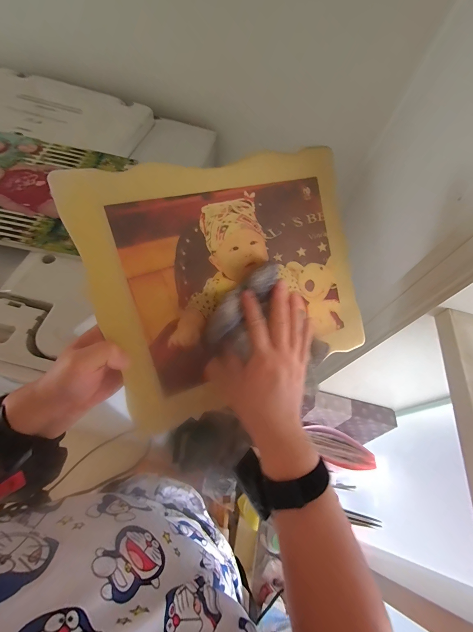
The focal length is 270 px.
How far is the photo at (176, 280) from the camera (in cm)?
30.3
